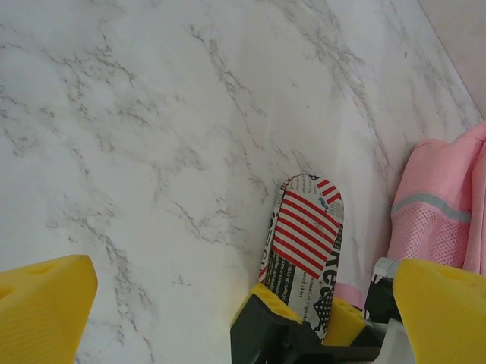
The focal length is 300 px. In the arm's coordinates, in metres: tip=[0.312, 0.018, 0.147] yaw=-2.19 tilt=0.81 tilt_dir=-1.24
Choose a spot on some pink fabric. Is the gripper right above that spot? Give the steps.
Pink fabric: pixel (437, 211)
Where the gripper would land: (146, 239)
Gap right in the picture ≈ 0.256 m
Gap up in the picture ≈ 0.023 m
Picture right, in the arm's axes = (cos(yaw), sin(yaw)) = (cos(-2.19), sin(-2.19)) = (-0.580, -0.814)
Picture up, in the arm's axes = (-sin(yaw), cos(yaw)) = (0.814, -0.580)
Move = gap right * picture right + gap up * picture up = 0.256 * (-0.580, -0.814) + 0.023 * (0.814, -0.580) = (-0.130, -0.222) m
New position = tip + move = (0.312, 0.018) + (-0.130, -0.222) = (0.182, -0.204) m
Length of the move = sqrt((-0.130)^2 + (-0.222)^2) = 0.257 m
Lined up (within 0.02 m)? 0.257 >= 0.02, so no
